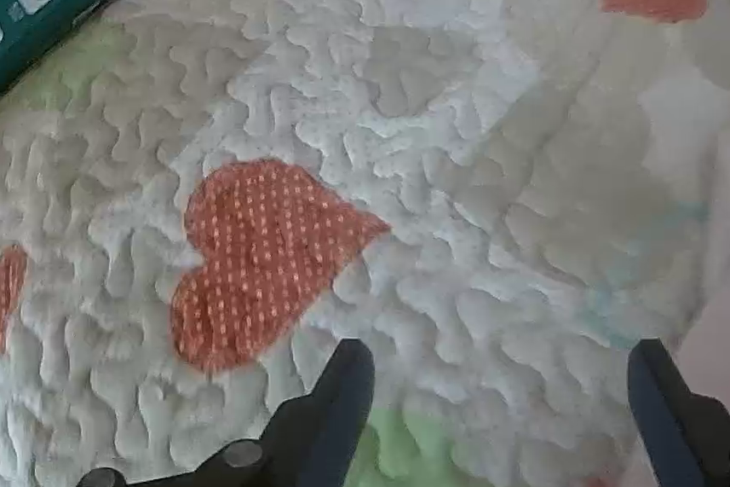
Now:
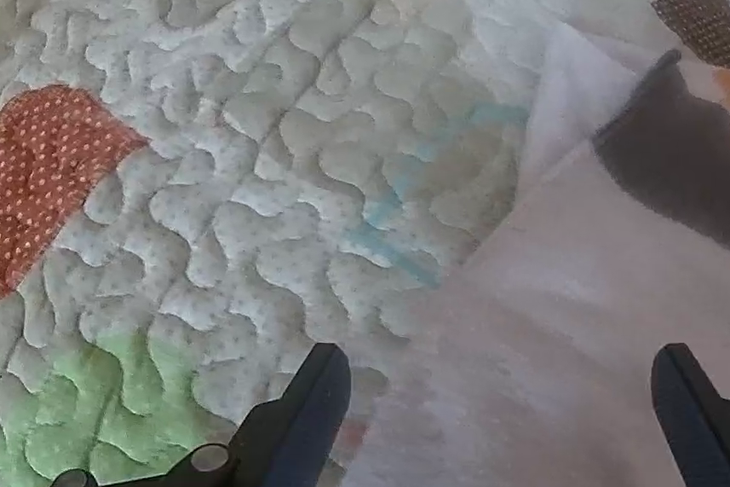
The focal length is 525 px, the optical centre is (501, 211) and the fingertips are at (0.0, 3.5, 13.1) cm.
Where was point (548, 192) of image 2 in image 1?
out of view
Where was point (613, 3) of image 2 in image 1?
out of view
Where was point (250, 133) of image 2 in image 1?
[481, 224]
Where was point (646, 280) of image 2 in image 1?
out of view
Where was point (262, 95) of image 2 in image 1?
[487, 190]
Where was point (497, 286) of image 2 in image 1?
[704, 362]
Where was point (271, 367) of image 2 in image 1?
[522, 433]
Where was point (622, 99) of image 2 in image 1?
out of view
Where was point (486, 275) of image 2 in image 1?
[692, 356]
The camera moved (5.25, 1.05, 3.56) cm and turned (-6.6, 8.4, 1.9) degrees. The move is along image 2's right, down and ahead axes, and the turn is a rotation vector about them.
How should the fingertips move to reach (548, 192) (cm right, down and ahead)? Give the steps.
Match in image 1: out of view, so can't triangulate
Depth by eye: about 19.3 cm
Right of the camera = (x - centre x) * depth / focal length = (548 - 501) * 19.3 / 525 = 1.7 cm
Down from the camera = (y - centre y) * depth / focal length = (192 - 211) * 19.3 / 525 = -0.7 cm
From the fingertips = (right, down, depth) - fingertips = (1.7, -0.7, 19.3) - (0.0, 3.5, 13.1) = (1.7, -4.2, 6.2) cm
If I closed now, would that point be between the fingertips? no
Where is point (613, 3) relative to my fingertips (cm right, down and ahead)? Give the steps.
Match in image 1: out of view, so can't triangulate
Depth by eye: about 27.8 cm
Right of the camera: about 6.4 cm
Down from the camera: about -11.8 cm
From the fingertips = (right, down, depth) - fingertips = (6.4, -11.8, 27.8) - (0.0, 3.5, 13.1) = (6.4, -15.3, 14.7) cm
If I closed now, would that point be between the fingertips? no
